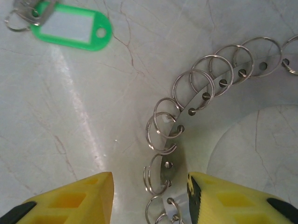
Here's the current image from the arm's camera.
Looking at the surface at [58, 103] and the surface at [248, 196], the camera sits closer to the surface at [248, 196].
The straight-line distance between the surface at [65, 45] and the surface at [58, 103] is 3.5 cm.
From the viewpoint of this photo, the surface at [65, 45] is 10.7 cm away.
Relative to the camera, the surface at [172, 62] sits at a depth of 10.5 cm.
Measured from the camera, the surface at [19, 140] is 11.7 cm away.
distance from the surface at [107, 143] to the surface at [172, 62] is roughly 6.2 cm
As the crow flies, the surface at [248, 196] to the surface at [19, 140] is 13.0 cm.
